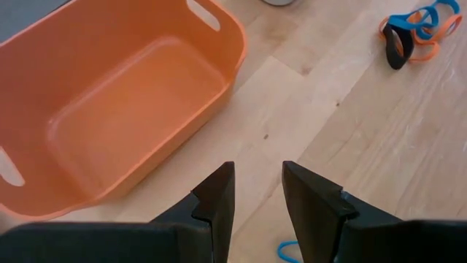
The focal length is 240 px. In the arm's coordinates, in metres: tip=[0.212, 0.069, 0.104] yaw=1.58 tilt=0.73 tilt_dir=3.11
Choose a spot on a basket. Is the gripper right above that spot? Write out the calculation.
Basket: at (110, 109)
Spot straight below the gripper: (243, 201)
Error right in the image ≈ -0.138 m
Error up in the image ≈ 0.092 m
Image right, in the arm's axes = (cos(yaw), sin(yaw)) = (cos(1.58), sin(1.58)) = (-0.009, 1.000)
Image up, in the arm's axes = (-sin(yaw), cos(yaw)) = (-1.000, -0.009)
Move = error right × image right + error up × image up = -0.138 × (-0.009, 1.000) + 0.092 × (-1.000, -0.009) = (-0.091, -0.139) m
Target = tip + move = (0.212, 0.069) + (-0.091, -0.139) = (0.121, -0.070) m
Distance to move = √((-0.091)² + (-0.139)²) = 0.166 m
Lined up (within 0.02 m)? 0.166 ≥ 0.02, so no
